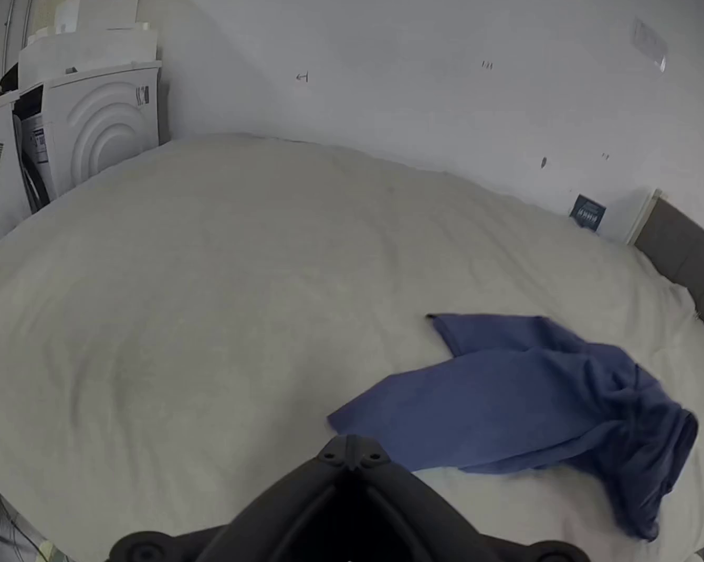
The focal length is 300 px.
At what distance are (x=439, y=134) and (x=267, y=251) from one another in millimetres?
908

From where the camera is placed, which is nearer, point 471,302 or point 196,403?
point 196,403

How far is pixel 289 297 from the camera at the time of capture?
347 millimetres

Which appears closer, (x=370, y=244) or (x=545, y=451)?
(x=545, y=451)

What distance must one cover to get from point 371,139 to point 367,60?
0.314 meters

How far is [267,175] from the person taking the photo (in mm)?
664

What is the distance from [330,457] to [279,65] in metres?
1.268

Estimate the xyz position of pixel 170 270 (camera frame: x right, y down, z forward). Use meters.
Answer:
(-0.241, -0.019, 0.352)

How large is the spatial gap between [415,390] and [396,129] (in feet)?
3.392

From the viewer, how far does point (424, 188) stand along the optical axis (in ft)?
2.582

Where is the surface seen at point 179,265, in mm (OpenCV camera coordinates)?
(-233, -26, 363)

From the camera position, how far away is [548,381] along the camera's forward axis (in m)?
0.280

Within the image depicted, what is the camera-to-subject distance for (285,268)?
0.389 meters

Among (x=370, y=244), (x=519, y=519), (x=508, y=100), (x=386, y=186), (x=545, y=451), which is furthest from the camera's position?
(x=508, y=100)

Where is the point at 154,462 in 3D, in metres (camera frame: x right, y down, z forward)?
(-0.159, 0.138, 0.171)

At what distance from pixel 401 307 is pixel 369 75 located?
972mm

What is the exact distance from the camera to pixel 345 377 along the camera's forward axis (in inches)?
10.69

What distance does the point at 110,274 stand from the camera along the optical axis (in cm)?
32.5

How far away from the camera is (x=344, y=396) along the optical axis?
0.836ft

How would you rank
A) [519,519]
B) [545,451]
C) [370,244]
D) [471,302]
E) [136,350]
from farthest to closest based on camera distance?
[370,244], [471,302], [136,350], [545,451], [519,519]

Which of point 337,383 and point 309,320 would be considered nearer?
point 337,383

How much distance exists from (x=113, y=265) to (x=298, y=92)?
0.969 meters

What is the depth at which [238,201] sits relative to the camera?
20.94 inches
